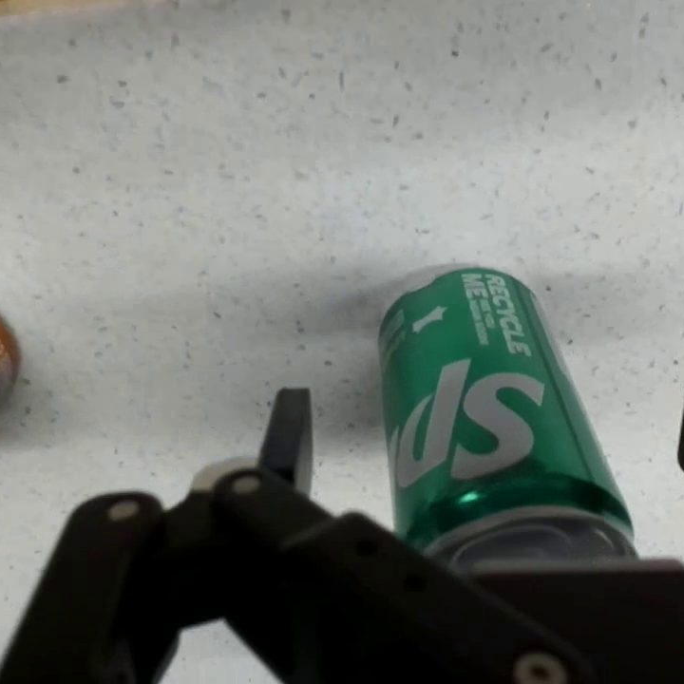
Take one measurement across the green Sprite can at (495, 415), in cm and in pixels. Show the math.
Physical size ≈ 5.3 cm
Endpoints: (385, 427), (581, 406)
Size in the image = sqrt((581 - 385)^2 + (427 - 406)^2) = 197 px
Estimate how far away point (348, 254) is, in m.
0.228
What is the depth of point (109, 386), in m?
0.258
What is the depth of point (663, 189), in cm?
21.7
